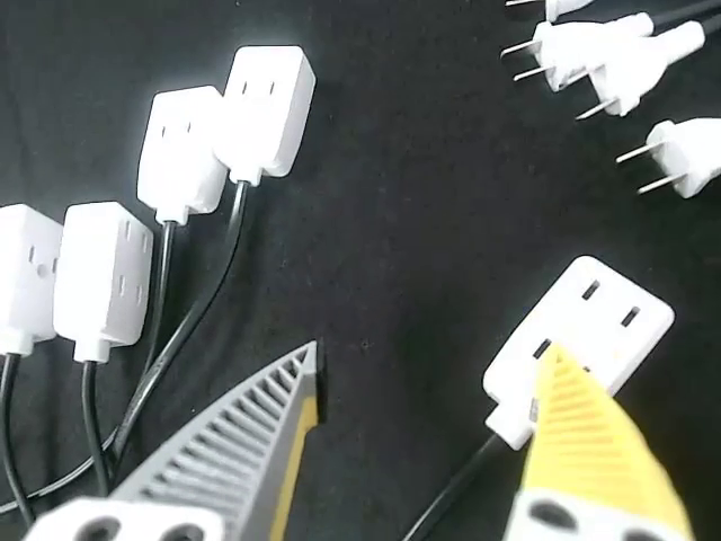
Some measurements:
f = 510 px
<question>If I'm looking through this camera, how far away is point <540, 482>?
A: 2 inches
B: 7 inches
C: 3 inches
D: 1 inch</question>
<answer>C: 3 inches</answer>
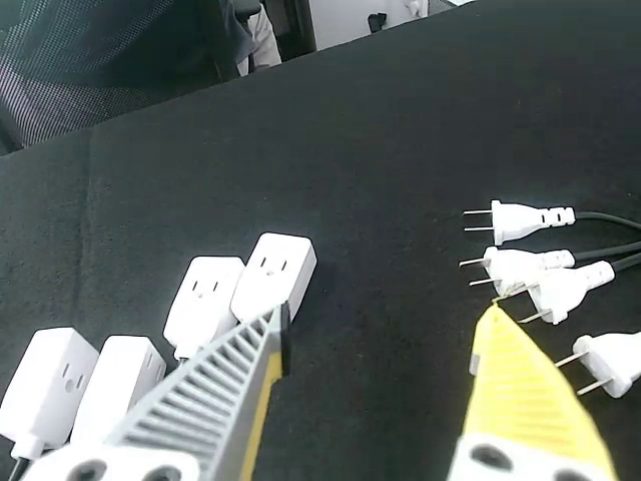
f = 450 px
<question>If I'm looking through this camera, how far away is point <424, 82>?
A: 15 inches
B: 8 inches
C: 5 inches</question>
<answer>A: 15 inches</answer>
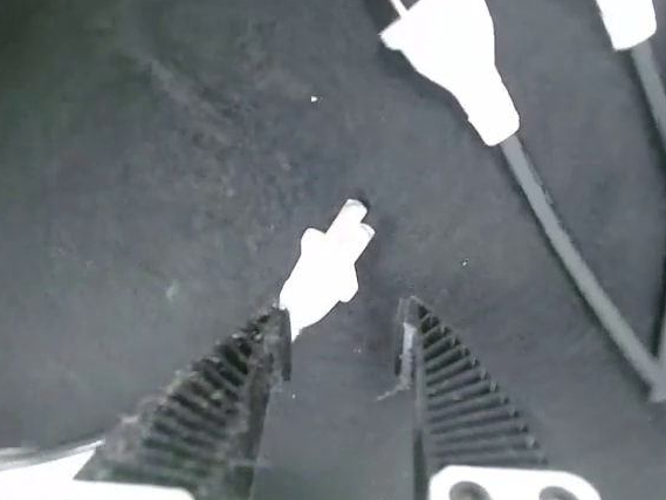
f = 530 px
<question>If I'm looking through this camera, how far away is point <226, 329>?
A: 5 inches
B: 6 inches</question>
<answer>B: 6 inches</answer>
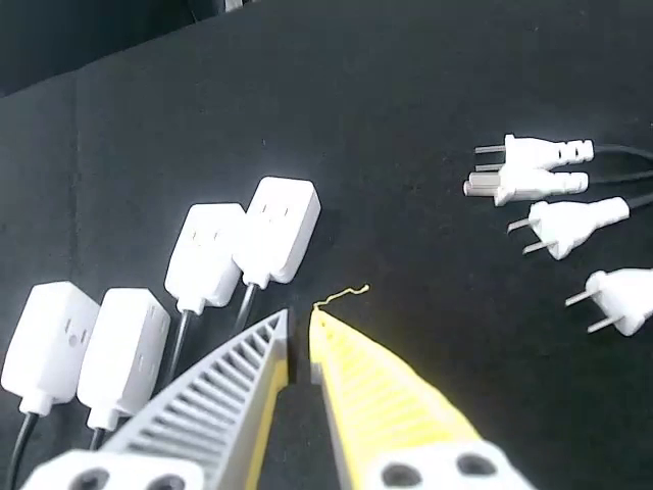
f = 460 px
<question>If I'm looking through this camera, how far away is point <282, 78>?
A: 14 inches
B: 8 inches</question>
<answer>A: 14 inches</answer>
